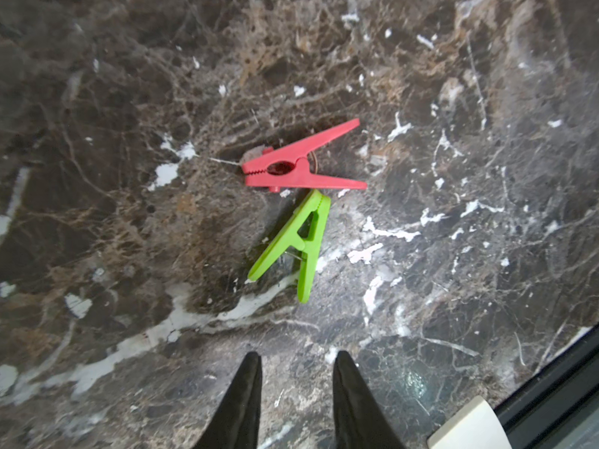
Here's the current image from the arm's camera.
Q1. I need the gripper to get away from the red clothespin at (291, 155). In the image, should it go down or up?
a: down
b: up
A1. a: down

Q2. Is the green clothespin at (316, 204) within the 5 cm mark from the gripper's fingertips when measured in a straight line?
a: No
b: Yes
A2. a: No

